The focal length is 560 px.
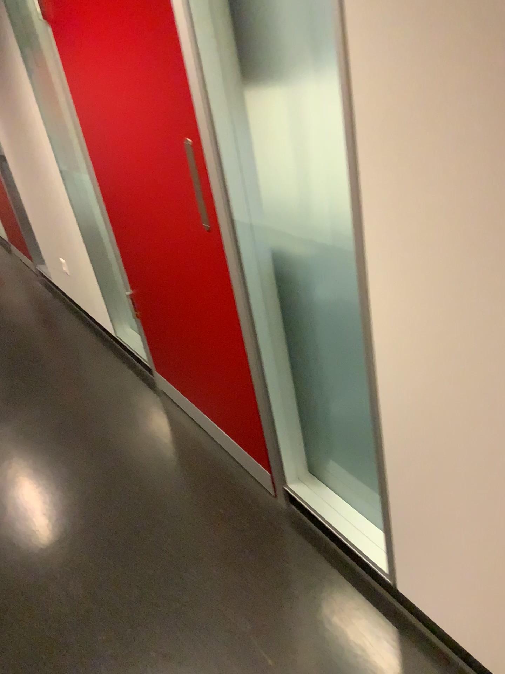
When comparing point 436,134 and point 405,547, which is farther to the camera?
point 405,547

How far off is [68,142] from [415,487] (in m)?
2.01

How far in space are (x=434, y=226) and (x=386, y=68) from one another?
229mm

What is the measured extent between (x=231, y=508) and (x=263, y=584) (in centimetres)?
32

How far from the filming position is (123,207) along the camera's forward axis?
6.49 feet

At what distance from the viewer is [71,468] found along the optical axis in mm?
2152

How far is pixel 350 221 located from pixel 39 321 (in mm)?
2980

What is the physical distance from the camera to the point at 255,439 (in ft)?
5.91

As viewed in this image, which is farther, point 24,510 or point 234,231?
point 24,510

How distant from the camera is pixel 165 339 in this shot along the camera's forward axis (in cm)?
218

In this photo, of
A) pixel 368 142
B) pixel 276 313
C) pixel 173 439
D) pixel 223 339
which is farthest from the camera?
pixel 173 439

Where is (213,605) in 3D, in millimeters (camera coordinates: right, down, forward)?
(-103, 745, 1508)

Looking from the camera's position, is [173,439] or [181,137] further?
[173,439]

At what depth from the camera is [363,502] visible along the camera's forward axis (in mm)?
1535

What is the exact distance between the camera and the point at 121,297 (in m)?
2.66

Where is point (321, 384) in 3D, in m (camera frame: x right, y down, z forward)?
(0.19, 0.15, 1.48)

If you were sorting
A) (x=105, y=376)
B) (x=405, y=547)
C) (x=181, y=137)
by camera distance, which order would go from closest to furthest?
(x=405, y=547) < (x=181, y=137) < (x=105, y=376)

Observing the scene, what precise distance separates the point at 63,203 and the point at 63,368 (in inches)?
33.3

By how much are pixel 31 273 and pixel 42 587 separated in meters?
3.24

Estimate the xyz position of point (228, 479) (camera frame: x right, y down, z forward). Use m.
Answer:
(-0.08, 0.52, 1.94)

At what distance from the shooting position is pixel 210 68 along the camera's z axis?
3.98 feet

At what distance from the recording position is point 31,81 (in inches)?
93.7

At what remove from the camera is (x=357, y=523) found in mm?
1510
